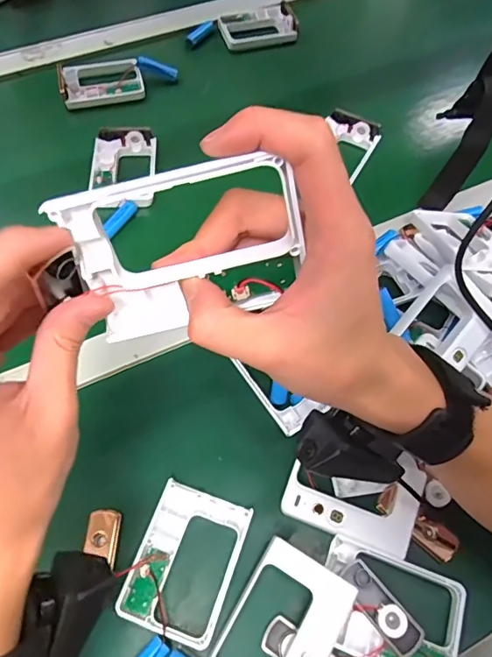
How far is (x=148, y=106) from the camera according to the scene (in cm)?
61.6

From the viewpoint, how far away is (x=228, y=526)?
361mm

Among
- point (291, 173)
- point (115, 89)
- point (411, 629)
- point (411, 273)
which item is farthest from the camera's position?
point (115, 89)

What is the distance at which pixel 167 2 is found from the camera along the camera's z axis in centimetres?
73.6

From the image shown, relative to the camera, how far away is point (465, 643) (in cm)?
36.1

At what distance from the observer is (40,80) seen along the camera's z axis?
1.990 feet

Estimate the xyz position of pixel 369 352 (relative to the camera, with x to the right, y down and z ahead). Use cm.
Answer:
(5.2, 1.0, 20.9)

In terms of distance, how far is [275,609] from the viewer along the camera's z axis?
343 millimetres

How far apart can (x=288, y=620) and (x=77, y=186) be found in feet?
1.587

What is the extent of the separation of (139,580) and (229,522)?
0.072m

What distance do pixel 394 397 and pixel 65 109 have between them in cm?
54.4

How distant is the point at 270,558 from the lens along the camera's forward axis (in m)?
0.337

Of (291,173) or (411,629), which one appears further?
(411,629)

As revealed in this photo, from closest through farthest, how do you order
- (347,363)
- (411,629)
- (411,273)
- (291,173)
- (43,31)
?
1. (291,173)
2. (347,363)
3. (411,629)
4. (411,273)
5. (43,31)

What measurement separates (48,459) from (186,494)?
0.191m

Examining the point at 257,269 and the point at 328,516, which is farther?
the point at 328,516

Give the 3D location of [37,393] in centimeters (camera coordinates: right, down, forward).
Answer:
(-8.1, 2.5, 19.3)

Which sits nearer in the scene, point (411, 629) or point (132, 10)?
point (411, 629)

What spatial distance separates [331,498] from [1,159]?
19.71 inches

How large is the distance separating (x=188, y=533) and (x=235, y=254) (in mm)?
241

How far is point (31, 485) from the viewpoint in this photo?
194 mm

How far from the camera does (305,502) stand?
0.365 m

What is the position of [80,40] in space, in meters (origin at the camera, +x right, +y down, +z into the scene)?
(-0.221, -0.385, 0.666)
